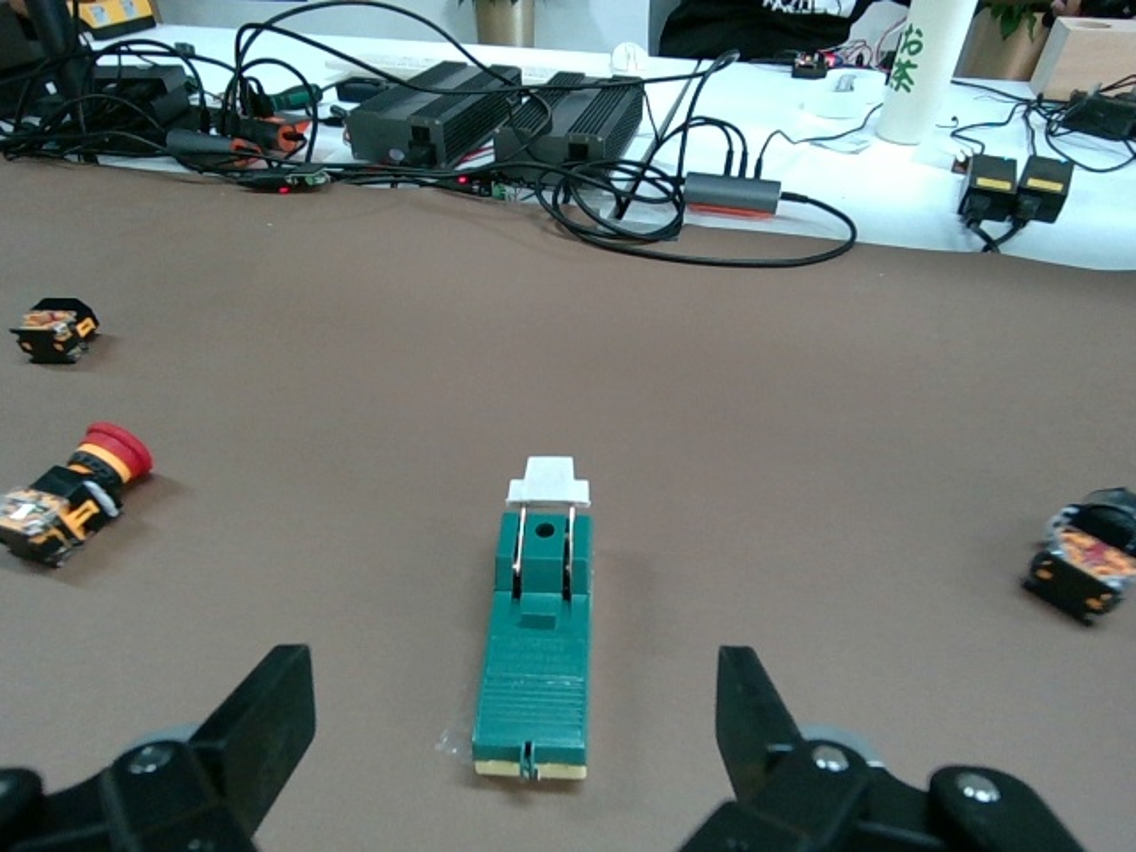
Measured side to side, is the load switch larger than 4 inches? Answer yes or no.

no

